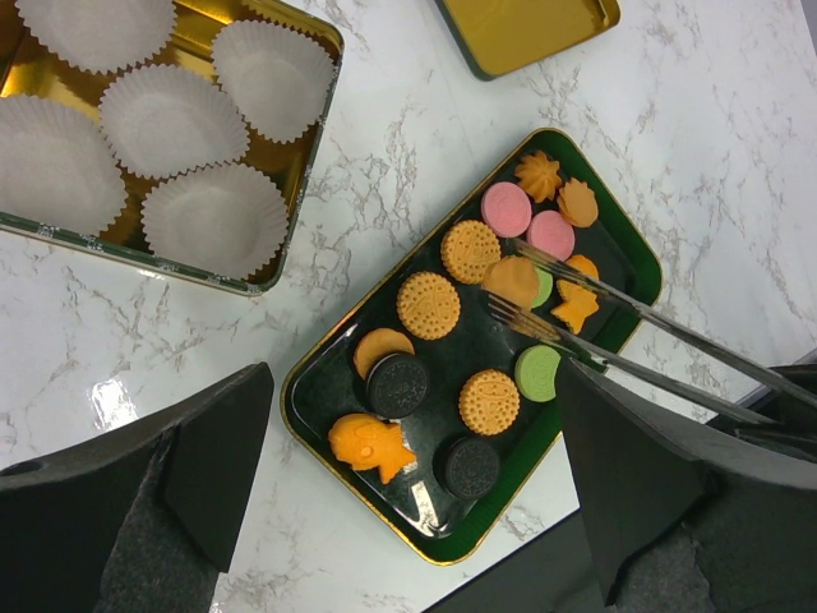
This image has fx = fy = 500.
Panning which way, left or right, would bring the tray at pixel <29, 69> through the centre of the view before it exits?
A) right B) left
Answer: B) left
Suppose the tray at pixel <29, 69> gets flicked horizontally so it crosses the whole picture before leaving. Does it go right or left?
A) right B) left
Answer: A) right
